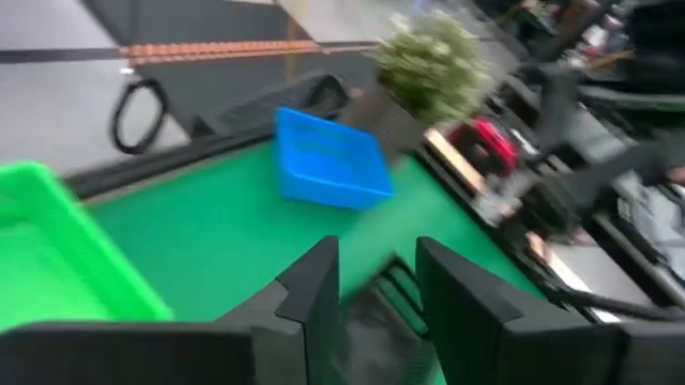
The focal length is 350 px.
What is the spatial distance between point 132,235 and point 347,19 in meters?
3.38

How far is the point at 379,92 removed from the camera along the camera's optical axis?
0.51m

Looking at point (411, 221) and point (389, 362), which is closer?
point (389, 362)

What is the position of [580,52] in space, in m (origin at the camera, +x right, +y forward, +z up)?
(0.695, 1.013, 0.424)

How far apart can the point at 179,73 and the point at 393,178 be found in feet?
4.85

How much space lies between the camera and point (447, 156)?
2.319 feet

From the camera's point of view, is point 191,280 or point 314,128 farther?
point 314,128

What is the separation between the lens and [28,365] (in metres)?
0.04

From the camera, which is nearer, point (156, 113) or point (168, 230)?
point (168, 230)

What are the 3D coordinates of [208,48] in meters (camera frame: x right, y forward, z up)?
(-0.753, 1.890, 0.810)

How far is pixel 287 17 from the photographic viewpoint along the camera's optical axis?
8.746 feet

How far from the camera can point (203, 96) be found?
163.5 cm

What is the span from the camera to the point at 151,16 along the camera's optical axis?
1824 mm

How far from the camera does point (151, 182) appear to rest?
345mm

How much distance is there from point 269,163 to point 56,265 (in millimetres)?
245

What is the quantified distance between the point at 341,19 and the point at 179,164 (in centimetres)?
322.5

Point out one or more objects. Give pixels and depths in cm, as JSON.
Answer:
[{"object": "potted plant", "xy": [429, 54], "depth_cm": 45.7}]

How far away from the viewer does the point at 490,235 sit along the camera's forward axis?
2.101 ft
